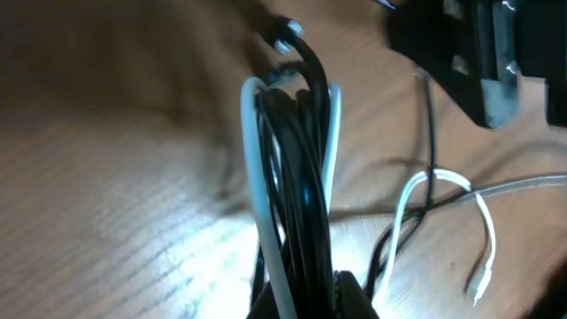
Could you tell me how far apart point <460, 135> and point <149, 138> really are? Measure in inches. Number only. 7.4
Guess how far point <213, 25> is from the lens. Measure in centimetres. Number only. 18.5
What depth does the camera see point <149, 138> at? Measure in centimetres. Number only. 18.4
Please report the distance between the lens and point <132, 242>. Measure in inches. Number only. 7.4
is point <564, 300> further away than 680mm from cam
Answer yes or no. no
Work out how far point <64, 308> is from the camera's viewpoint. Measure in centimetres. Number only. 18.3
